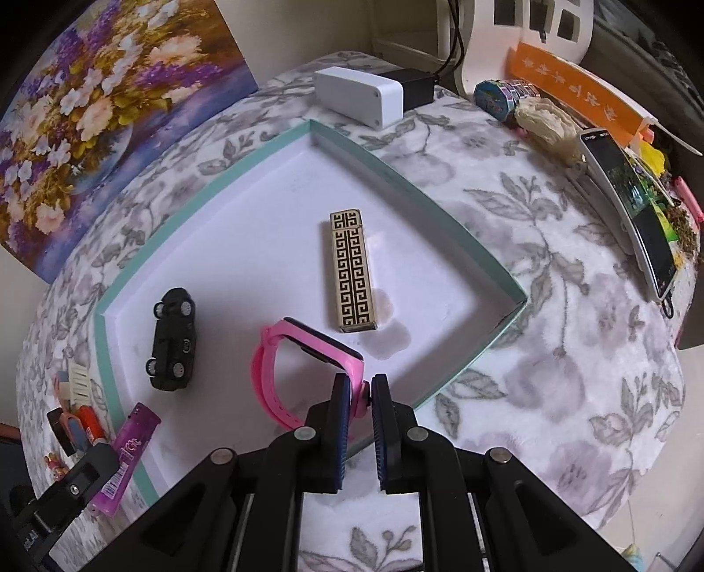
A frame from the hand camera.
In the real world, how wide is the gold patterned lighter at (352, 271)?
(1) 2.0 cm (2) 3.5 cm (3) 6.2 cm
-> (1)
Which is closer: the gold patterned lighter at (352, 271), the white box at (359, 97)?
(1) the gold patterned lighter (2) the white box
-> (1)
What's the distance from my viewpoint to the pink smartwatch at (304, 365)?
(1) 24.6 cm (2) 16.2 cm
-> (2)
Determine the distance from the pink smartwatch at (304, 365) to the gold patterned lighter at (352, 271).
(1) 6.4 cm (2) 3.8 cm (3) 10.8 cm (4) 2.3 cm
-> (1)
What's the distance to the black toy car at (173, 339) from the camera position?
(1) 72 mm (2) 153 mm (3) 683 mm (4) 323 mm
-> (2)
